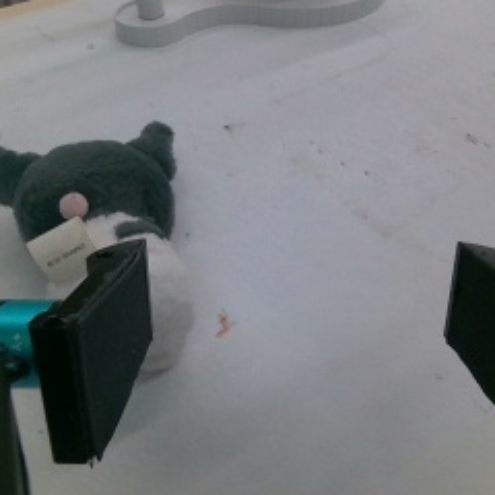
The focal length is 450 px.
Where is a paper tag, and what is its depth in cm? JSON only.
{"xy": [60, 250], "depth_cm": 13.3}
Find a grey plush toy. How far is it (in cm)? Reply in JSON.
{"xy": [100, 180], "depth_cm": 16.7}
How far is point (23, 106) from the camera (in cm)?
29.2
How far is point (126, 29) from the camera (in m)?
0.338
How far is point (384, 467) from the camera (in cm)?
15.1
